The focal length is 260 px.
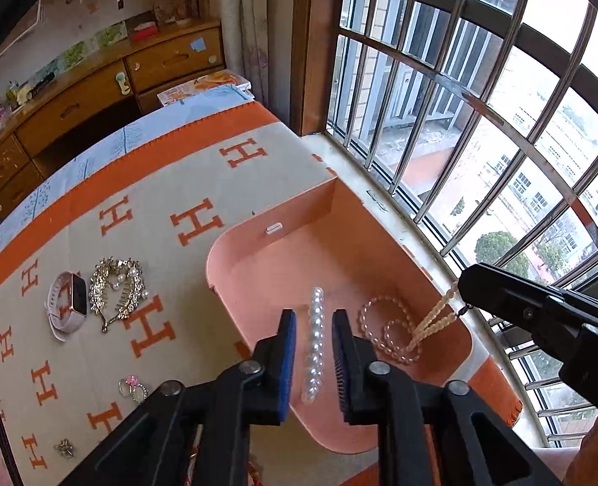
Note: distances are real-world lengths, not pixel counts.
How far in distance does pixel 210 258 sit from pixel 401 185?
2.171 feet

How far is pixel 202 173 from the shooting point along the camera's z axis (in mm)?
282

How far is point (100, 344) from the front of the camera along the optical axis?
176 mm

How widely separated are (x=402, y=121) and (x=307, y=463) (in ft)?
2.387

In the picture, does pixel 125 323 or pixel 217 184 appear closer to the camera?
pixel 125 323

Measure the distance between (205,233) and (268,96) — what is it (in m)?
0.898

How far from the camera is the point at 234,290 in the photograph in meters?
0.206

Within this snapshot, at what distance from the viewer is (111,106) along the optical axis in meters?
0.640

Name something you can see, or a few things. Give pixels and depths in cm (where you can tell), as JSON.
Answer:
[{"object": "pink tray", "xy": [235, 262], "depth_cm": 21.1}, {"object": "pinkish bead necklace", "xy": [385, 330]}, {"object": "pale strap", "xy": [68, 304]}, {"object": "orange-and-cream H-patterned blanket", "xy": [193, 224], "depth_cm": 24.5}, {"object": "white pearl strand", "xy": [316, 338]}, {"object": "small ring", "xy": [137, 391]}]

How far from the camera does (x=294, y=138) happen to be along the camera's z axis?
317mm

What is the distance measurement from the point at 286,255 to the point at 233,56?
0.877 meters

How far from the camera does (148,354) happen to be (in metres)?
0.178

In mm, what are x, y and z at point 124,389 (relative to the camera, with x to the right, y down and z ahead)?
(-151, 122, 159)

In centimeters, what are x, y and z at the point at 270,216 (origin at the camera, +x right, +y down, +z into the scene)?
(-2.2, -2.1, 20.1)

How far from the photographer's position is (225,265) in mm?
196

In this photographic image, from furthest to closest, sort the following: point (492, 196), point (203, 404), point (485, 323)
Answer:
point (485, 323), point (492, 196), point (203, 404)

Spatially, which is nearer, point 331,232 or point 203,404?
point 203,404

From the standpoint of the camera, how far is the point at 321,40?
58.5 centimetres
